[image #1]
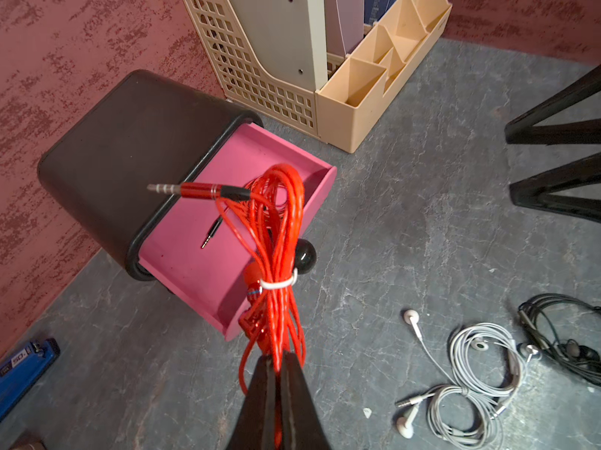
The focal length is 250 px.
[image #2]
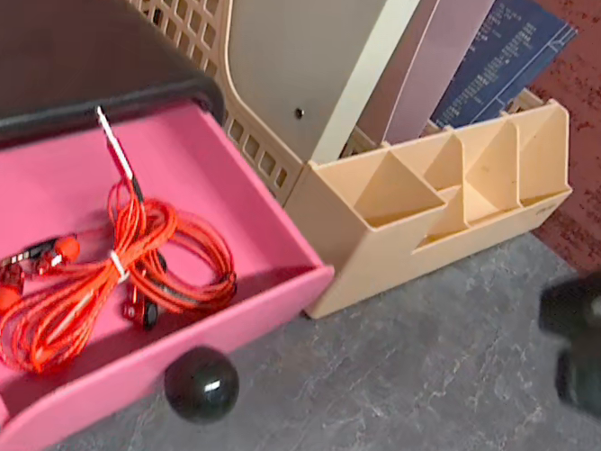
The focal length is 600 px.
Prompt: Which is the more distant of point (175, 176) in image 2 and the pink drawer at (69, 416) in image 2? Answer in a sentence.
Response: When point (175, 176) in image 2 and the pink drawer at (69, 416) in image 2 are compared by camera distance, the farther is point (175, 176) in image 2.

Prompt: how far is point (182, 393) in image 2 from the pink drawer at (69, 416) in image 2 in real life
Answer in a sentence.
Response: The distance from the pink drawer at (69, 416) in image 2 to point (182, 393) in image 2 is 5cm.

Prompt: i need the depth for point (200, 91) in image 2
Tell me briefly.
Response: The camera is separated from point (200, 91) in image 2 by 31cm.

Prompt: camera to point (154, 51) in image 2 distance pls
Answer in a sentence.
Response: The range from the camera to point (154, 51) in image 2 is 31cm.

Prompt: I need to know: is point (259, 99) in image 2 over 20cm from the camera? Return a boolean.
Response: True

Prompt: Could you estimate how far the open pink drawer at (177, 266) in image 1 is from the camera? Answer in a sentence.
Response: The distance between the camera and the open pink drawer at (177, 266) in image 1 comes out to 24cm.

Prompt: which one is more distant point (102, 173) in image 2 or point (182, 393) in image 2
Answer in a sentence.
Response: Comparing point (102, 173) in image 2 with point (182, 393) in image 2, the object at greater depth is point (102, 173) in image 2.

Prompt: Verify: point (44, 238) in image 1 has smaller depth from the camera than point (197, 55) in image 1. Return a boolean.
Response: True

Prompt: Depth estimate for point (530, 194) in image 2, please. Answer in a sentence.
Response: Relative to the camera, point (530, 194) in image 2 sits at a depth of 68cm.

